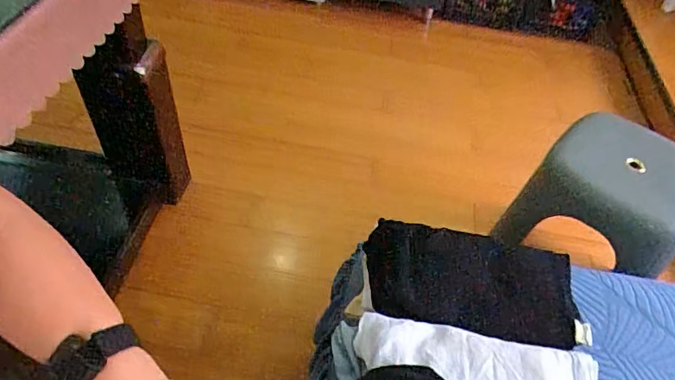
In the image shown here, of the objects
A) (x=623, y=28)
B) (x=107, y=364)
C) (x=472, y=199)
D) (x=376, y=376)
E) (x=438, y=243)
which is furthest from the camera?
(x=472, y=199)

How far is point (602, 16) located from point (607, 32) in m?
0.064

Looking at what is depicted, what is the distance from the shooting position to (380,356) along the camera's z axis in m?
0.540

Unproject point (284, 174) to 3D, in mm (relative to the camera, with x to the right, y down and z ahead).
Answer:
(-208, -63, 1884)

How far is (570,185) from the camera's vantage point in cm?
98.6

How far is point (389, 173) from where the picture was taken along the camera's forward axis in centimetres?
218.6

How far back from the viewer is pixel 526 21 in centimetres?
210.8

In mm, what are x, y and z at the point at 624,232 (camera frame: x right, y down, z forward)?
(541, 81, 907)

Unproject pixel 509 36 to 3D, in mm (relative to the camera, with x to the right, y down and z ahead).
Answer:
(744, -662, 2078)

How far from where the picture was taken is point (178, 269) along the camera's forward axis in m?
1.343

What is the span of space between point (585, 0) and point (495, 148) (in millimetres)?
661

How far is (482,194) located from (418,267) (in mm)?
1515

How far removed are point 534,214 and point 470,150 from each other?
110.3 centimetres

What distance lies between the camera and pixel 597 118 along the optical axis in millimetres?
1012

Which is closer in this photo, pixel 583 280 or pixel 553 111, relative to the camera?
pixel 583 280

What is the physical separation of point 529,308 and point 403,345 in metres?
0.241

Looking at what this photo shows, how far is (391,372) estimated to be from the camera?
1.739ft

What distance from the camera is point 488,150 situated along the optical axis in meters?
2.091

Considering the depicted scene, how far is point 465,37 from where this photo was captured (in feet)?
6.956

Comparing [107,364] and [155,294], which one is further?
[155,294]

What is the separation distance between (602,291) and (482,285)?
0.242 metres

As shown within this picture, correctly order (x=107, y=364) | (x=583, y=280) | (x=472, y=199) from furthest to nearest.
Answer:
(x=472, y=199) → (x=583, y=280) → (x=107, y=364)

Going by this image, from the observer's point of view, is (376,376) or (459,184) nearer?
(376,376)
